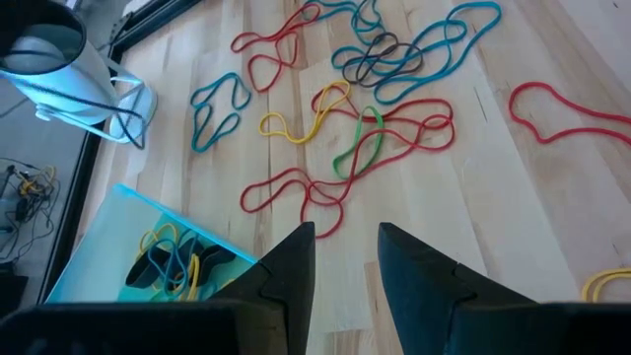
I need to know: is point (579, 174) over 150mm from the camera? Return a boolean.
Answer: true
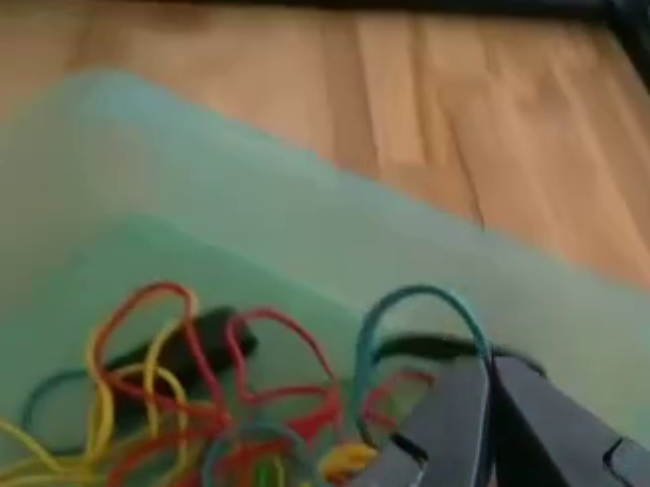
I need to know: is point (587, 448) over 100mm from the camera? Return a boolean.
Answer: false
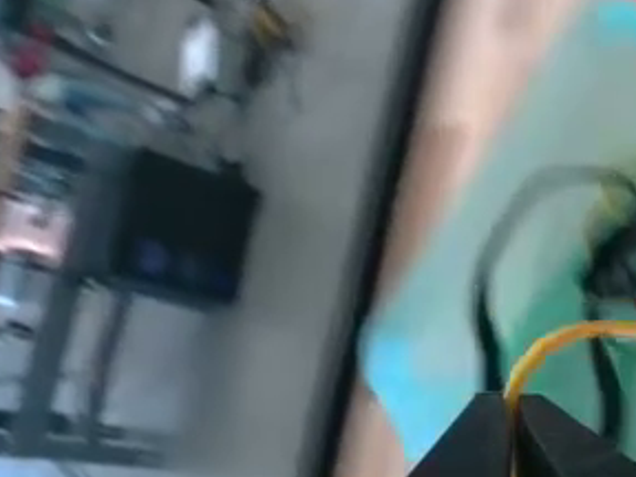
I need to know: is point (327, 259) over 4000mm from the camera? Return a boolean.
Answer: false
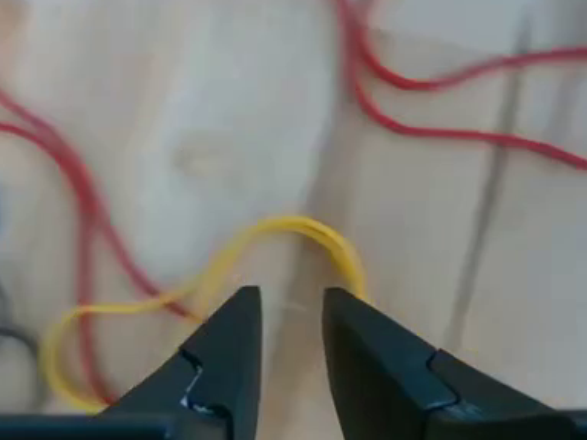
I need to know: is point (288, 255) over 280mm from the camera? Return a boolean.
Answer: false
